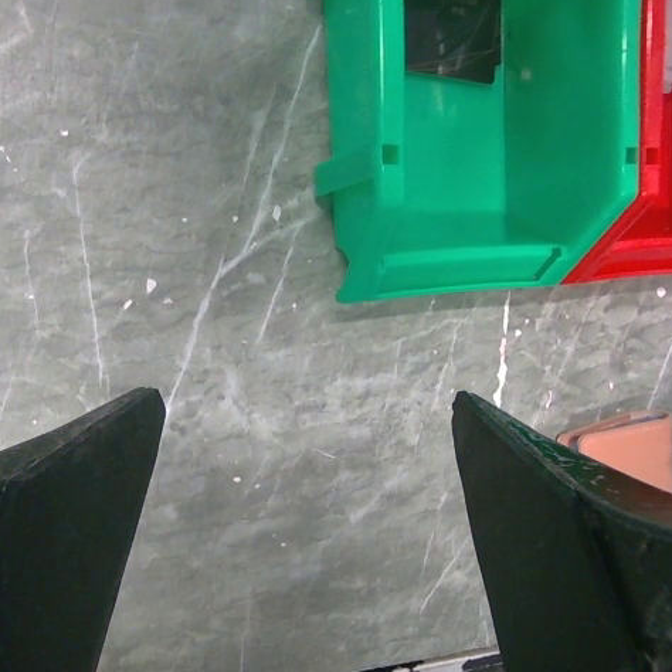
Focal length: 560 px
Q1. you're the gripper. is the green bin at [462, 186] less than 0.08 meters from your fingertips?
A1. No

